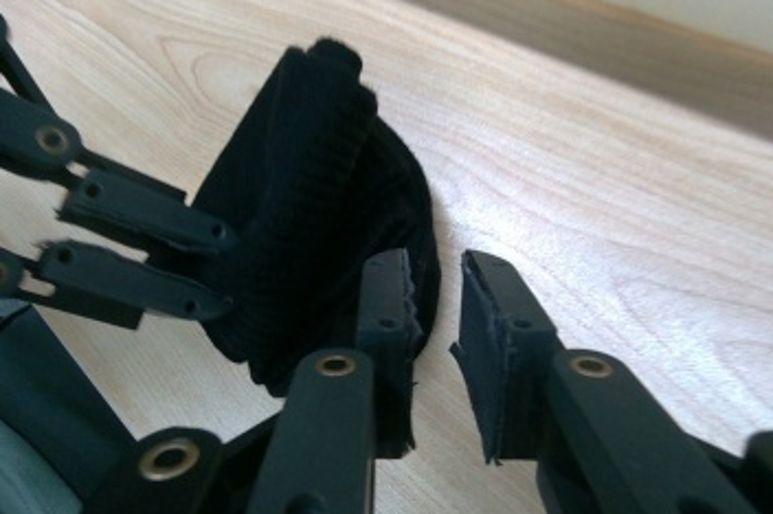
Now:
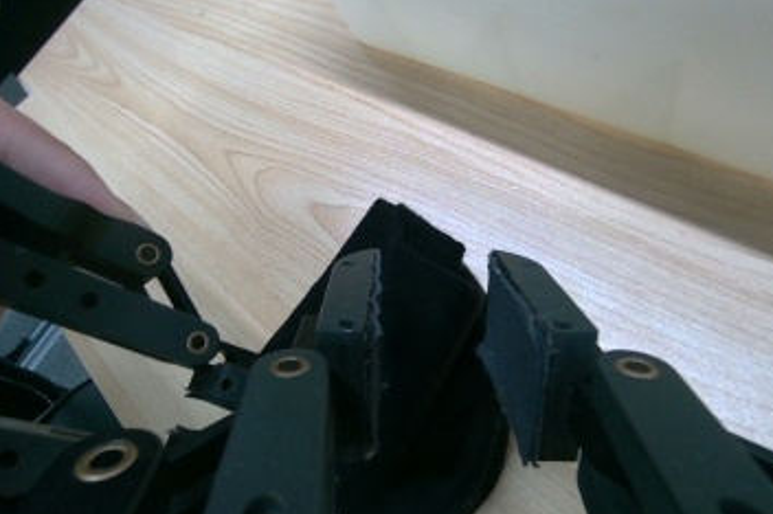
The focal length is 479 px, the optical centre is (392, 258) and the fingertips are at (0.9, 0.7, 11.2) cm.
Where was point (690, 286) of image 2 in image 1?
[649, 158]
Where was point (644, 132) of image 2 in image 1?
out of view
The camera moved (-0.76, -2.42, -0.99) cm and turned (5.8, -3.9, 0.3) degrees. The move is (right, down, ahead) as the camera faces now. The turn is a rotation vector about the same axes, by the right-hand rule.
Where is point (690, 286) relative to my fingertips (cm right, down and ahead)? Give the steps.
Match in image 1: (649, 158)
Lens distortion: small
With the camera's turn undone = (649, 158) rotated by (-5.8, 3.9, -0.3) degrees = (688, 203)
Parallax in y = 203 − 286 = -83 px
Pixels from centre = 203 − 258 = -55 px
Depth = (focal length × move down − pixels from centre × move ahead) ÷ parallax = (479 × (-2.42) − (-55) × (-0.99)) ÷ (-83) = (-1159.18 − 54.45) ÷ (-83) = -1213.63 ÷ (-83) = 14.6 cm
Right of the camera = (x − centre x) × depth ÷ focal length = (690 − 392) × 14.6 ÷ 479 = 9.1 cm
Down from the camera = (y − centre y) × depth ÷ focal length = (286 − 258) × 14.6 ÷ 479 = 0.9 cm
From the fingertips = (right, down, depth) − fingertips = (9.1, 0.9, 14.6) − (0.9, 0.7, 11.2) = (8.2, 0.2, 3.4) cm
Would closing now pinch that exact spot? no
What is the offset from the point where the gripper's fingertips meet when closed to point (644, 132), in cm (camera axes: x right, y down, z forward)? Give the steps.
Match in image 1: out of view, so can't triangulate
Estimated depth ≈ 16.1 cm
Right of the camera = (x − centre x) × depth ÷ focal length = (644 − 392) × 16.1 ÷ 479 = 8.5 cm
Down from the camera = (y − centre y) × depth ÷ focal length = (132 − 258) × 16.1 ÷ 479 = -4.2 cm
From the fingertips = (right, down, depth) − fingertips = (8.5, -4.2, 16.1) − (0.9, 0.7, 11.2) = (7.6, -4.9, 4.9) cm
Would closing now pinch that exact spot? no
